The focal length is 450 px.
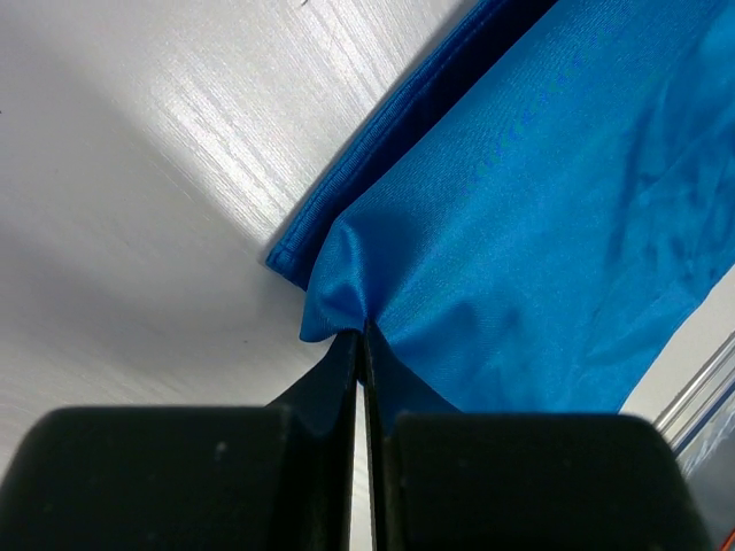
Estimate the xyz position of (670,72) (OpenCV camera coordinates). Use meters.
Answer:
(0.127, -0.086, 0.188)

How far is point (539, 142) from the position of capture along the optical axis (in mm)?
165

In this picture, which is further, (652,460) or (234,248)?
(234,248)

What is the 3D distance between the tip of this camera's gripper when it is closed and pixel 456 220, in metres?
0.05

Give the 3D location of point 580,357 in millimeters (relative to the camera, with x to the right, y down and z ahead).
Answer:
(115, 43, 243)

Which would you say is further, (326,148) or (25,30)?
(326,148)

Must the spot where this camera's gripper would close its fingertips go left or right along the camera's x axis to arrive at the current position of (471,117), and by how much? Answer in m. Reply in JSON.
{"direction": "right", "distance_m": 0.037}

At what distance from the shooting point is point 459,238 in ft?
0.53

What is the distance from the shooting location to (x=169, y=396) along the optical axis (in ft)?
0.46

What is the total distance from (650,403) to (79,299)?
35.2cm

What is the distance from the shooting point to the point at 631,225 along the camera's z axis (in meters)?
0.22

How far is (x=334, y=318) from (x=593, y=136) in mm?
130

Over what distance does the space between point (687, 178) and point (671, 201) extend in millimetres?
14

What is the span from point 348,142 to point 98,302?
84 mm

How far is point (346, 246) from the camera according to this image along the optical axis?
0.14 meters

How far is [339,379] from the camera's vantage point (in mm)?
96

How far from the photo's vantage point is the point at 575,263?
0.689ft

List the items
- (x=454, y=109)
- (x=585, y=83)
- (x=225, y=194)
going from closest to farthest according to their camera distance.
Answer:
(x=225, y=194), (x=454, y=109), (x=585, y=83)

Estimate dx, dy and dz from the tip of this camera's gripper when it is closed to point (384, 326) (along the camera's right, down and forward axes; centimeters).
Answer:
(0.9, -0.1, 0.9)

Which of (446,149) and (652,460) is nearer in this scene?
(652,460)

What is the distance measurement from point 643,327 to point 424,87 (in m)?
0.21

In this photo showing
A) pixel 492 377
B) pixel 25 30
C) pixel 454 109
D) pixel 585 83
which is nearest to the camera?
pixel 25 30

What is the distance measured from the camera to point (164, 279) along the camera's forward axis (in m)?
0.13

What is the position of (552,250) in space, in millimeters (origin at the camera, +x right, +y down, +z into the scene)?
(82, -12, 199)

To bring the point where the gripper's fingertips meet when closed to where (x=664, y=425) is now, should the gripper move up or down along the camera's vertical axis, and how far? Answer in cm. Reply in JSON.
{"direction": "down", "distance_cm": 9.6}

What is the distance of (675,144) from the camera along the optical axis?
21.2 centimetres

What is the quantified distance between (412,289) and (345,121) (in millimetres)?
61
